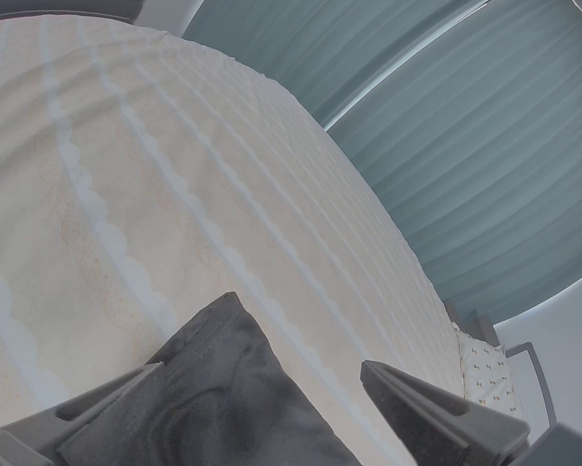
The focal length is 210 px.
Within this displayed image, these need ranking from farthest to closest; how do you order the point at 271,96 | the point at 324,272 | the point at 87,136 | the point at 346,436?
the point at 271,96 → the point at 324,272 → the point at 346,436 → the point at 87,136

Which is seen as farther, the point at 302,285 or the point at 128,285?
the point at 302,285

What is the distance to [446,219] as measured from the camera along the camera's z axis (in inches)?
46.50

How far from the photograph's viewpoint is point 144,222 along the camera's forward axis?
0.427ft

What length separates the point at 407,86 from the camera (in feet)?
3.400

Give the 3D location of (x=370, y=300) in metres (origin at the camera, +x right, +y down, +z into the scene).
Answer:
(0.130, 0.106, 0.326)

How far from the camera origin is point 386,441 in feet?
0.588

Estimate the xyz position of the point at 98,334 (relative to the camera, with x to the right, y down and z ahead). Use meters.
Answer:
(-0.098, 0.050, 0.075)

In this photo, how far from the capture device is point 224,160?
244 millimetres

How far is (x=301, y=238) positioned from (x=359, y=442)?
0.241m

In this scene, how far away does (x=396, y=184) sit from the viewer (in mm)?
1253

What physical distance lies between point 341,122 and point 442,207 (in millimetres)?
785

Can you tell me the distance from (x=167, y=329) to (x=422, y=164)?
4.672ft

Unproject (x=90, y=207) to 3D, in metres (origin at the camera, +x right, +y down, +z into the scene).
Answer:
(-0.130, -0.022, 0.105)

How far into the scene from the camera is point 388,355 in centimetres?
28.1

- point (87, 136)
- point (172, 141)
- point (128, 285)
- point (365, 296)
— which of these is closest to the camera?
point (128, 285)

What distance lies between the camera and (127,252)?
11.0 centimetres

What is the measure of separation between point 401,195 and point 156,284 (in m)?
1.399

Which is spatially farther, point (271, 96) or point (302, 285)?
point (271, 96)

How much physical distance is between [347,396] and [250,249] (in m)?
0.178

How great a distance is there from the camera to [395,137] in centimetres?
116.6

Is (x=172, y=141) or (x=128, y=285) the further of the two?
(x=172, y=141)

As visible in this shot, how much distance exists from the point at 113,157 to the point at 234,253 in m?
0.132
